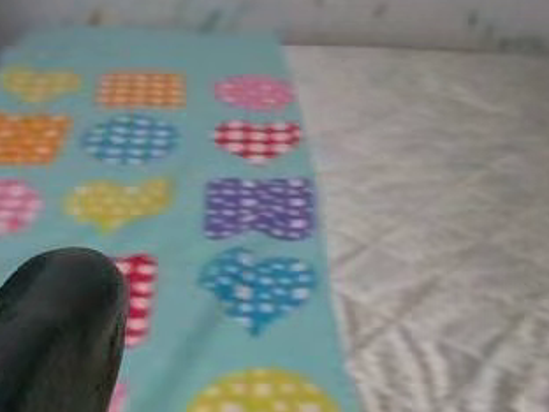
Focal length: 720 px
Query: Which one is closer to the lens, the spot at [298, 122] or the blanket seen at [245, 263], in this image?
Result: the blanket seen at [245, 263]
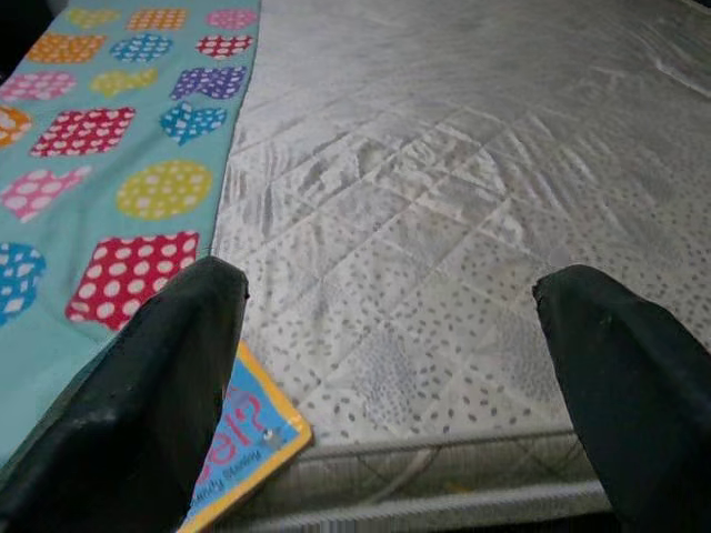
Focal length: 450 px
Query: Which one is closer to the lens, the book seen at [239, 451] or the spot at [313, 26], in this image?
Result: the book seen at [239, 451]
